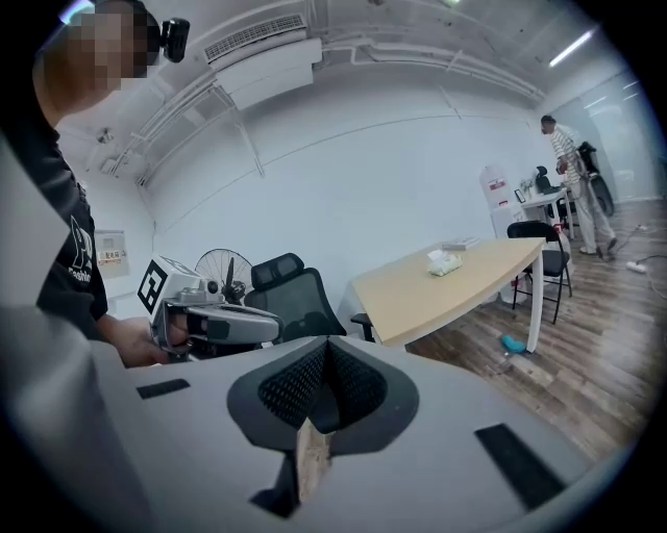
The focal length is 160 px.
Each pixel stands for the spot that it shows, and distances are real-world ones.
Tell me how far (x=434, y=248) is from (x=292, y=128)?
190.6 centimetres

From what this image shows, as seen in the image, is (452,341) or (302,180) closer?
(452,341)

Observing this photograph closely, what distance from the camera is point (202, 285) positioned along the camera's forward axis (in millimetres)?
176

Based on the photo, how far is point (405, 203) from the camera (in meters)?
1.411

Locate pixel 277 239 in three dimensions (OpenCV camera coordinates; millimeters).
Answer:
(-524, -218, 1461)

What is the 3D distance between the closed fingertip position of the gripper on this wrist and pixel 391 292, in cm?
75.6

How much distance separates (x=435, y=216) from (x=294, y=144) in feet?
5.380

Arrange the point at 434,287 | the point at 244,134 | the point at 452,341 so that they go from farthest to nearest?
1. the point at 244,134
2. the point at 452,341
3. the point at 434,287

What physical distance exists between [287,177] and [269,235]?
0.609 meters

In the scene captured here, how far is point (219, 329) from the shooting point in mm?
133

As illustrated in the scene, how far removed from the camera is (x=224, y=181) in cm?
143.2

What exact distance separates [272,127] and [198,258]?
5.671 ft

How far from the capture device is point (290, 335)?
93.1cm

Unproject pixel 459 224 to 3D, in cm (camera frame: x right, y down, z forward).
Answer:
(138.3, -41.7, 141.8)

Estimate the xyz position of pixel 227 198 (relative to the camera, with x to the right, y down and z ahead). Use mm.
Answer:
(-1126, -694, 1447)

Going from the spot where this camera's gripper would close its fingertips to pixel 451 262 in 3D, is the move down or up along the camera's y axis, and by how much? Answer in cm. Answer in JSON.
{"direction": "up", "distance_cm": 5.1}

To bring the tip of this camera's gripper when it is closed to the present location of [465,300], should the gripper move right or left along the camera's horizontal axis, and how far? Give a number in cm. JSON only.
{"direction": "right", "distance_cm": 45.8}

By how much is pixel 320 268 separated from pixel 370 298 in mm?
735

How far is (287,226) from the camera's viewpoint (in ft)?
4.754

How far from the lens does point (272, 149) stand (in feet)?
4.603

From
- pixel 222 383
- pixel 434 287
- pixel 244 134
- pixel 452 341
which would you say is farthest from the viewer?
pixel 244 134

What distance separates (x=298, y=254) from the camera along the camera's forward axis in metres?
1.464

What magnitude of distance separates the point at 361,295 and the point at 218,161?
2.092 m

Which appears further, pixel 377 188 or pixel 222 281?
pixel 377 188

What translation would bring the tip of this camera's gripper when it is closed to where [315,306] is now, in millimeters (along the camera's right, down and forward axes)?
(-107, 245, 931)

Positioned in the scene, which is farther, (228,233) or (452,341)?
(228,233)

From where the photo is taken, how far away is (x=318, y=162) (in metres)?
1.405
